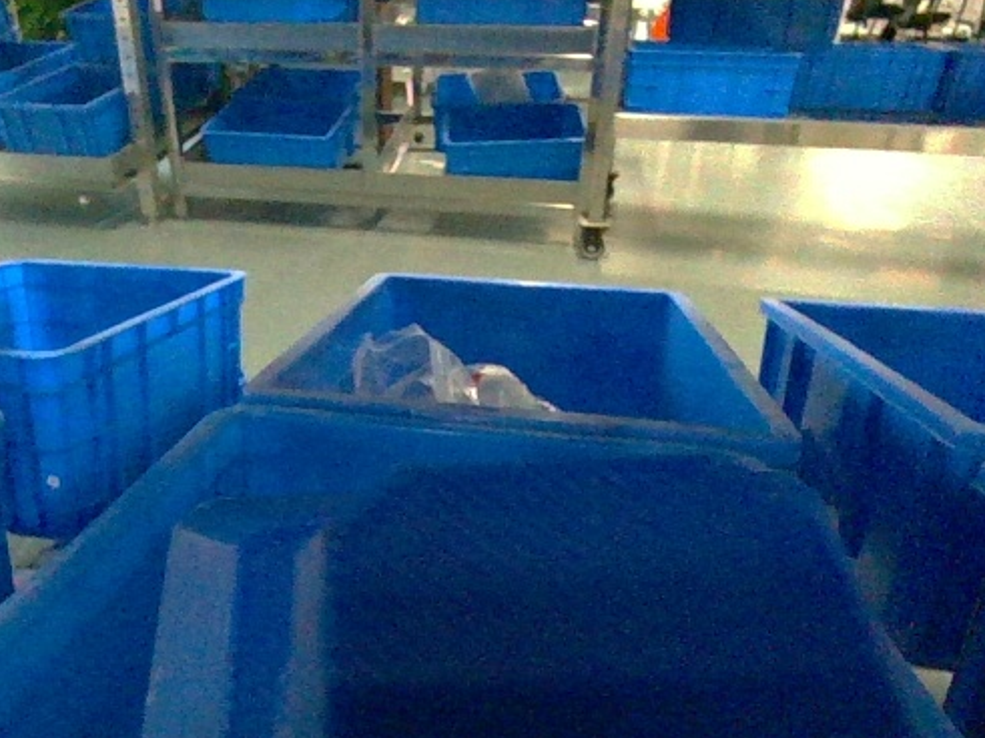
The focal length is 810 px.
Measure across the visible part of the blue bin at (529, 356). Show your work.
Real size ≈ 34.6 cm
Endpoints: (312, 331), (754, 383)
Size in the image = √((754 - 312)² + (383 - 331)²) = 445 px
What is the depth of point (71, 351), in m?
0.621
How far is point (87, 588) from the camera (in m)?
0.330
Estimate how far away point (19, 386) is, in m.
0.614
